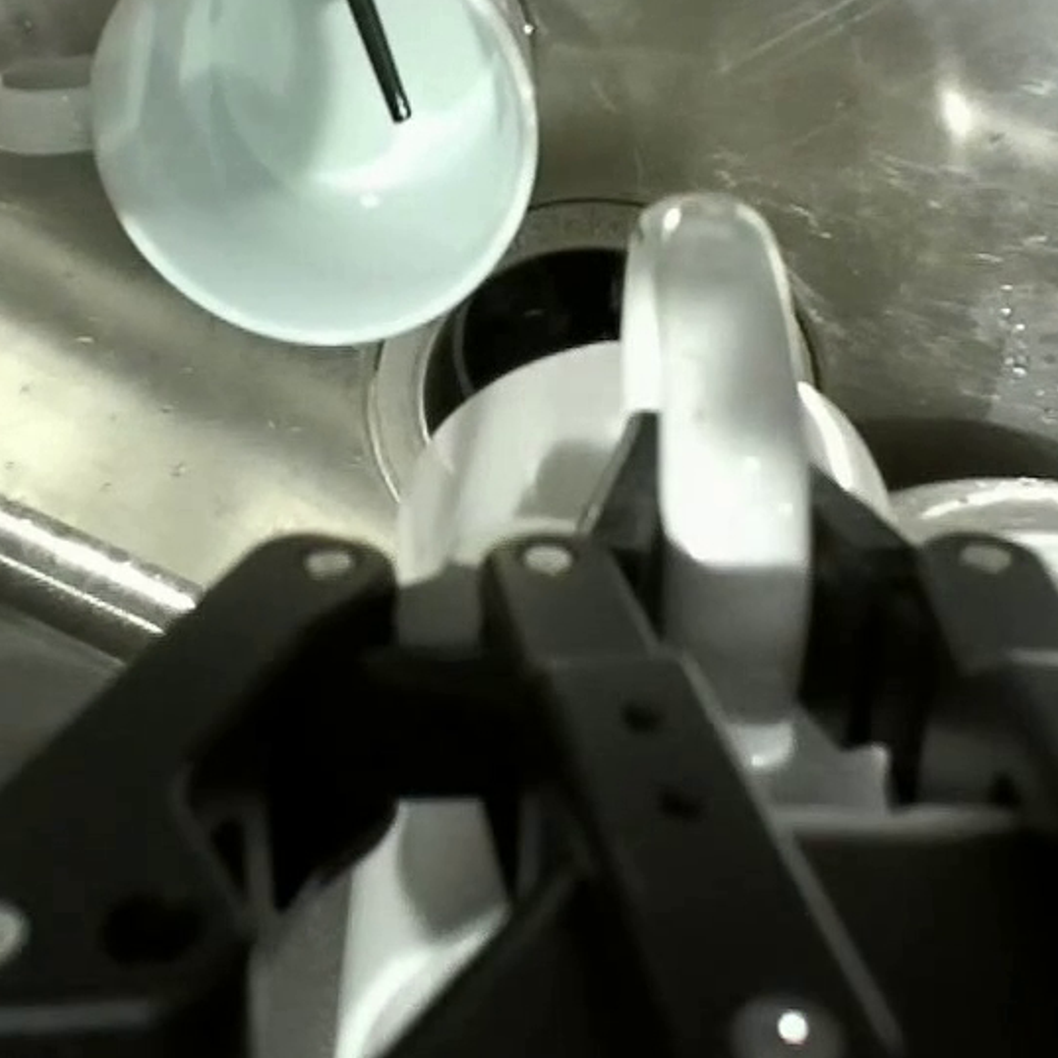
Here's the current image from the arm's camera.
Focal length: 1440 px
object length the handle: 5.9 centimetres
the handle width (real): 1.7 centimetres
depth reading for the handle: 14.6 centimetres
